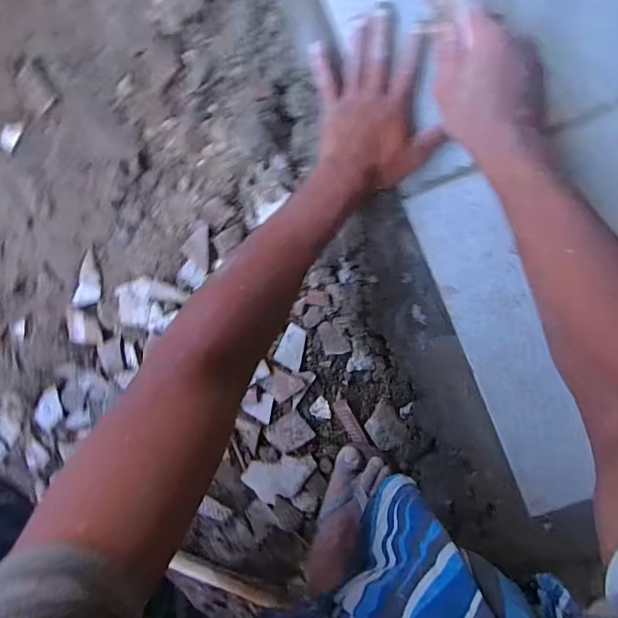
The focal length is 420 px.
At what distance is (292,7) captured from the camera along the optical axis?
0.46 metres

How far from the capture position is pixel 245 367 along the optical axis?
13.51 inches

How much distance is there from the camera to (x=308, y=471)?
609mm

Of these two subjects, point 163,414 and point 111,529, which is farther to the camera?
point 163,414

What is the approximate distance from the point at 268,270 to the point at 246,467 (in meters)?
0.40

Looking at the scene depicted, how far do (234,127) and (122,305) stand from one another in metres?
0.30

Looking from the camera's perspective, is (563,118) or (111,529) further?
(563,118)

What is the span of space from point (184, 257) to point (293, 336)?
18.9cm

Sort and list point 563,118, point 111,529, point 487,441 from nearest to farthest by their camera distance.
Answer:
1. point 111,529
2. point 563,118
3. point 487,441

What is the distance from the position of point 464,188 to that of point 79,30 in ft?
1.77

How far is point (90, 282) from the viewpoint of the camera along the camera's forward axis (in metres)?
0.61

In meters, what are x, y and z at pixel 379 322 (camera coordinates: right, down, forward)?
(0.087, 0.017, 0.511)

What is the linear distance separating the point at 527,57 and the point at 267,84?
0.30 m

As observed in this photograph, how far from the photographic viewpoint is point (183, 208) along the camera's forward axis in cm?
57.2

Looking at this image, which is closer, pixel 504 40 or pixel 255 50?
pixel 504 40

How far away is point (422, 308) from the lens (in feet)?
1.57

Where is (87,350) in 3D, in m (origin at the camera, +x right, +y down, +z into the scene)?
(-0.344, 0.065, 0.654)

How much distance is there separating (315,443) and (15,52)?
2.228ft

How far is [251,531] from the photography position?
0.63 metres

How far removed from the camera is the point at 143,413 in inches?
10.91

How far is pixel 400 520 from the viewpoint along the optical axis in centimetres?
34.4

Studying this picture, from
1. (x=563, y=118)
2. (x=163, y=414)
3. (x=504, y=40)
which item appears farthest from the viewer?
(x=563, y=118)

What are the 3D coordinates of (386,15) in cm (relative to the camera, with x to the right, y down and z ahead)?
(8.1, -30.5, 42.8)
